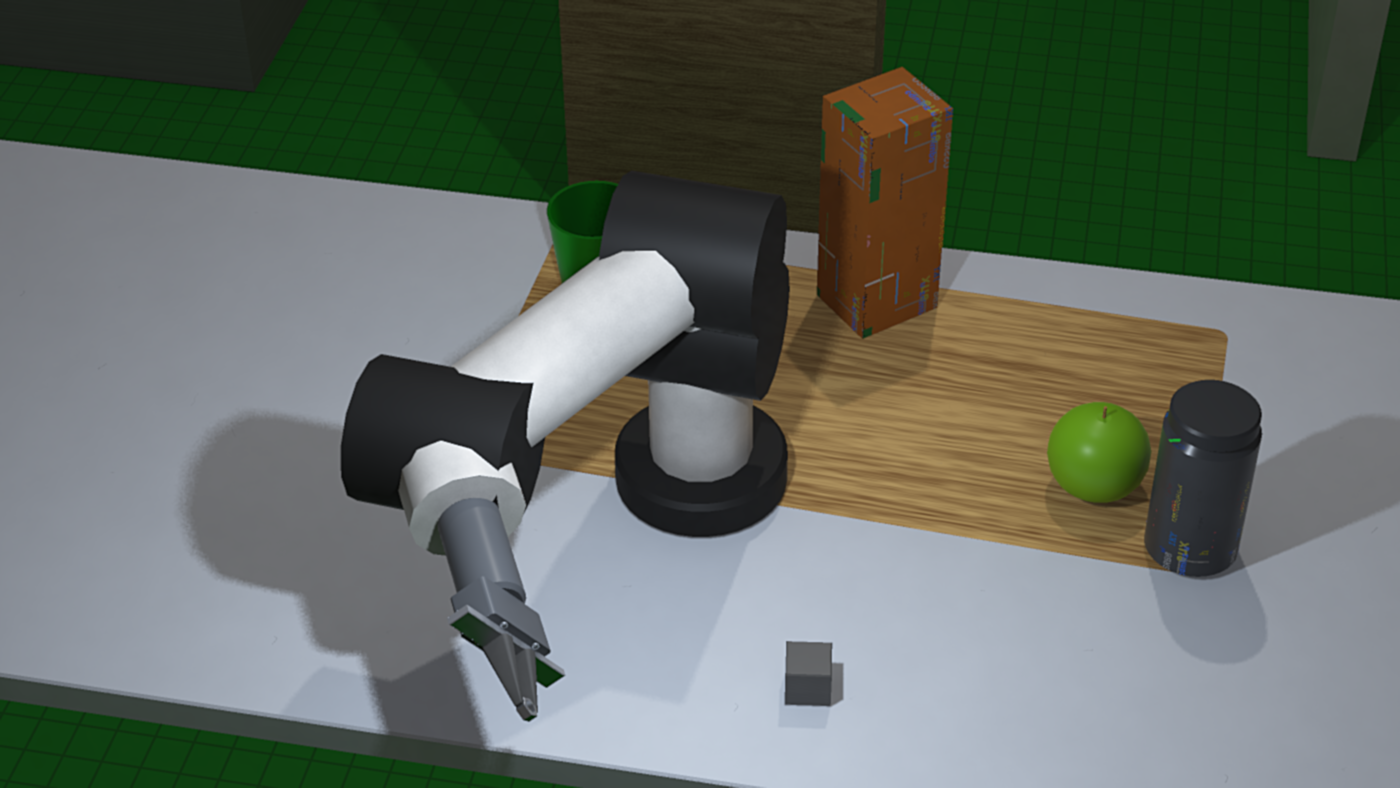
The surface at 539,148 lies at roughly 12 feet from the camera.
The box at pixel 882,200 lies at roughly 6 feet from the camera.
The nut at pixel 527,710 lies at roughly 5 feet from the camera.
The surface at 1119,451 lies at roughly 6 feet from the camera.
The block at pixel 808,673 lies at roughly 5 feet from the camera.
